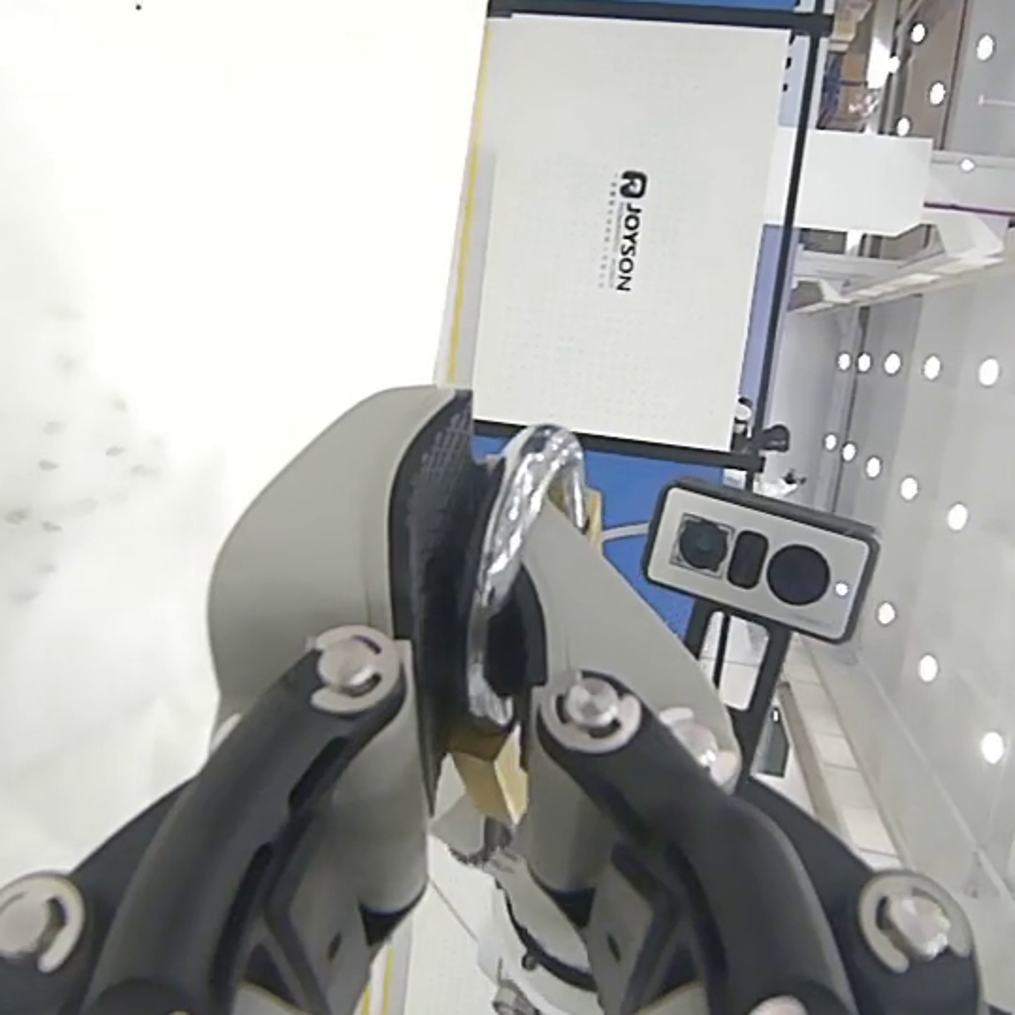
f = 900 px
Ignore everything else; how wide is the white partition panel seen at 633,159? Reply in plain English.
The white partition panel seen at 633,159: about 909 mm.
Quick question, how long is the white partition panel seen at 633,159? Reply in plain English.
Around 1379 mm, longest side.
